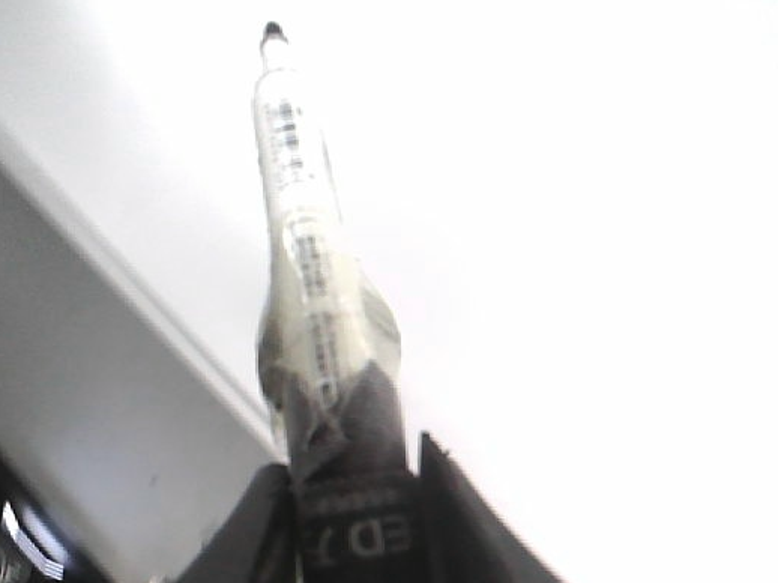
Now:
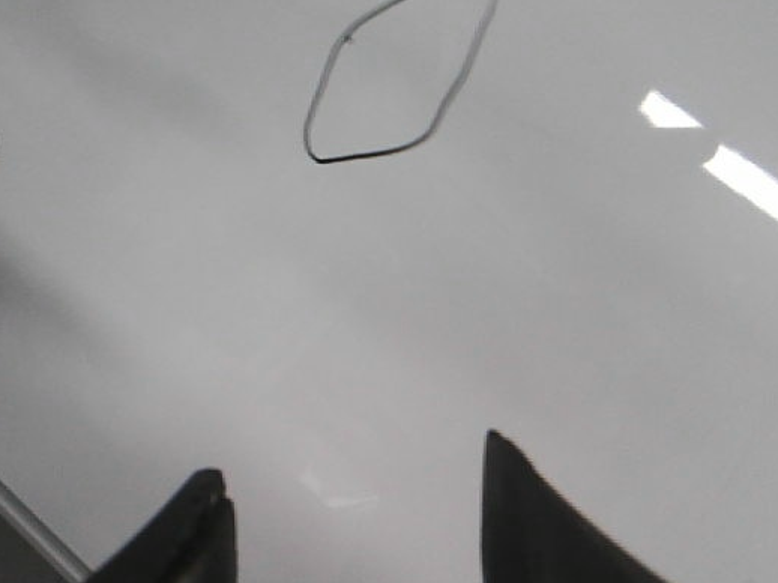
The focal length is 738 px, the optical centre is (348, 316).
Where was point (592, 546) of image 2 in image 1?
on the gripper
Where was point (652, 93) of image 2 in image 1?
out of view
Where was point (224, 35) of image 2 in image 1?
out of view
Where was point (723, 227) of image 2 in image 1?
out of view
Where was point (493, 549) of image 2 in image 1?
on the gripper
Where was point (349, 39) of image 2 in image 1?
out of view
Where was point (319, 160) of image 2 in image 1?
out of view
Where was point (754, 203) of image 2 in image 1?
out of view
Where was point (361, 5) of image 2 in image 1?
out of view
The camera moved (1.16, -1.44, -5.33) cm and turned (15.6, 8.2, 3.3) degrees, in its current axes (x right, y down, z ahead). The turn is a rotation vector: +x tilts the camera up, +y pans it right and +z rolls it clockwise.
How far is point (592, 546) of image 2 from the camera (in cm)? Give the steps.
Match in image 1: it moves with the camera, so can't triangulate
Depth by eye ≈ 8.5 cm
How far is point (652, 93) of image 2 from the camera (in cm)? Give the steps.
Match in image 1: out of view, so can't triangulate
Depth by eye ≈ 27.3 cm
